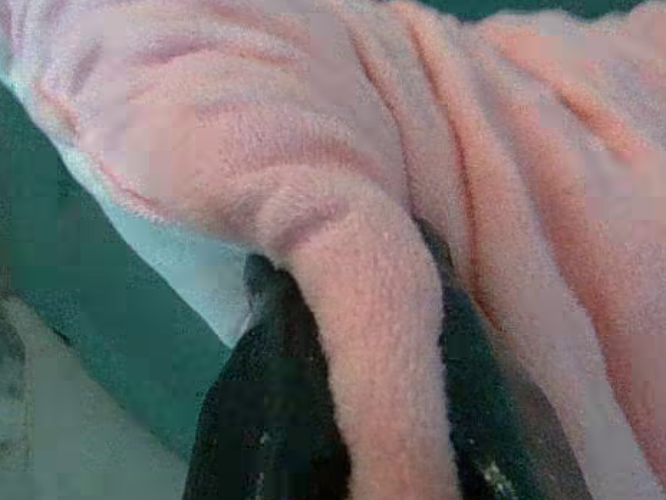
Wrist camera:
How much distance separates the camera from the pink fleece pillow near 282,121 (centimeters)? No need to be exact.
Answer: Maybe 8 centimeters.
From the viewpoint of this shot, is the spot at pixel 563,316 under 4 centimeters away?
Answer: no
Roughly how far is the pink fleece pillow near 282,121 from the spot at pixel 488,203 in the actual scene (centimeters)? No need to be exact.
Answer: Around 4 centimeters, point to point.
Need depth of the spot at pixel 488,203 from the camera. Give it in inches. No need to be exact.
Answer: That's 4 inches.
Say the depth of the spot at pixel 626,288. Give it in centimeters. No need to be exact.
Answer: Maybe 9 centimeters.
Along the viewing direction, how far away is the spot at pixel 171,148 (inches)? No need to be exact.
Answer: I'd say 3 inches.
